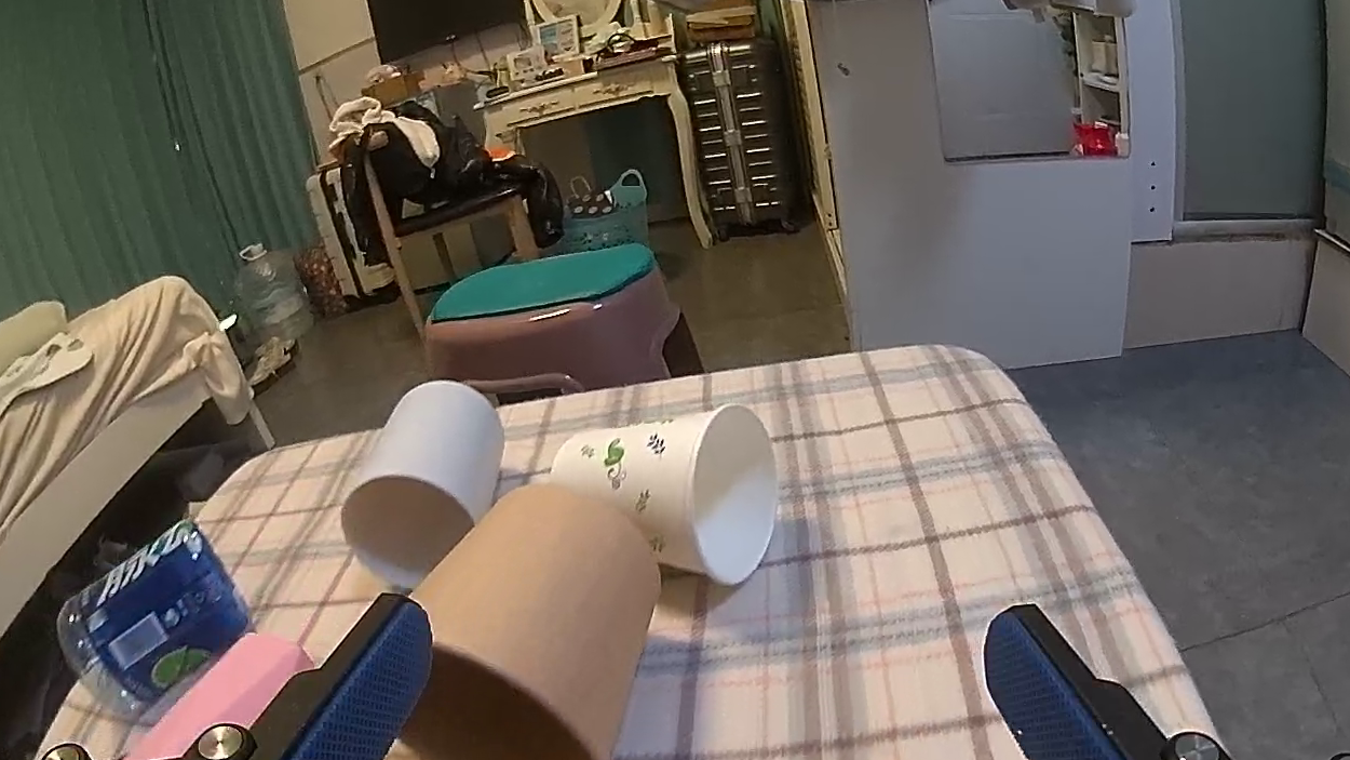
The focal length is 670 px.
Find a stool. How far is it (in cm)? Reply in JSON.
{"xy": [577, 321], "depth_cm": 74.2}
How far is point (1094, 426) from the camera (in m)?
1.11
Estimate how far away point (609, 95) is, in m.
2.10
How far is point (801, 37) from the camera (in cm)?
171.5
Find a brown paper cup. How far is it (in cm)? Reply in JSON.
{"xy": [540, 603], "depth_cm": 18.2}
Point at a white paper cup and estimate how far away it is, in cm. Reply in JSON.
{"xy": [697, 482], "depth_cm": 24.1}
